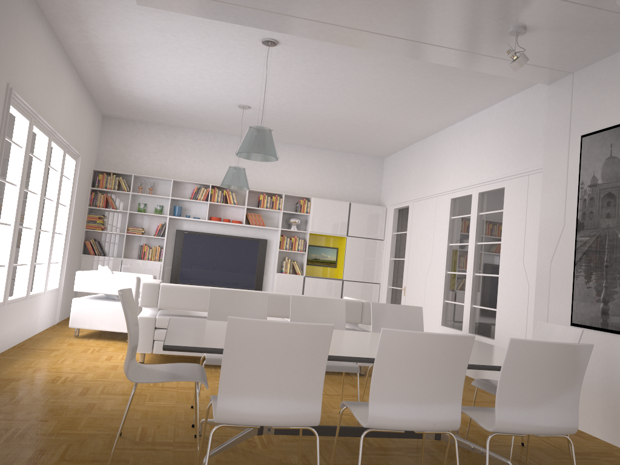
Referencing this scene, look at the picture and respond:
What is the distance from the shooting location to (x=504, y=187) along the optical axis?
6.58 metres

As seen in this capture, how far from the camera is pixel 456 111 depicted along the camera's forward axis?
737 centimetres

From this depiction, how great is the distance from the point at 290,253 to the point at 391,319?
5.66 meters

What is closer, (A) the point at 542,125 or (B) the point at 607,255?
(B) the point at 607,255

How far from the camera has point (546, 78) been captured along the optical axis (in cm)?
548

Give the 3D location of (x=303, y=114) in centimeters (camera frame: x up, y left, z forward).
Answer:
(164, 11, 828)

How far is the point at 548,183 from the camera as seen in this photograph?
547 cm

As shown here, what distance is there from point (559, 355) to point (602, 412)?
93.1 inches

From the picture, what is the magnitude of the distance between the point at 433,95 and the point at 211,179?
15.5 feet

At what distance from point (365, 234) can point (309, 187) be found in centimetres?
140

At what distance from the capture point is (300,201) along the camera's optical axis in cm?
1003

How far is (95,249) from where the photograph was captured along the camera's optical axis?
9177 millimetres

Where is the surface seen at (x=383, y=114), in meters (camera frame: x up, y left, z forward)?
(1.56, -1.07, 7.84)

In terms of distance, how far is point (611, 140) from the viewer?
467 cm

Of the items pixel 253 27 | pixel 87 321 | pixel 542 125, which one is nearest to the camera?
pixel 253 27

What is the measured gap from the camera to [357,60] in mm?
5946

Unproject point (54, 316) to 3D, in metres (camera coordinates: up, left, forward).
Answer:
(-1.35, 3.63, 7.63)

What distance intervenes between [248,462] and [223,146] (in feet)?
24.9

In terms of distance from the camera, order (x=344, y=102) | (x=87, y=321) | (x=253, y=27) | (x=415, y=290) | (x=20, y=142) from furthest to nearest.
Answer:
1. (x=415, y=290)
2. (x=344, y=102)
3. (x=87, y=321)
4. (x=20, y=142)
5. (x=253, y=27)

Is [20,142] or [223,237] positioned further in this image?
[223,237]

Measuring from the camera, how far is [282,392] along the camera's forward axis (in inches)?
93.8

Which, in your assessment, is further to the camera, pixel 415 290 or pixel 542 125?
pixel 415 290

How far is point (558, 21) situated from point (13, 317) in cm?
596
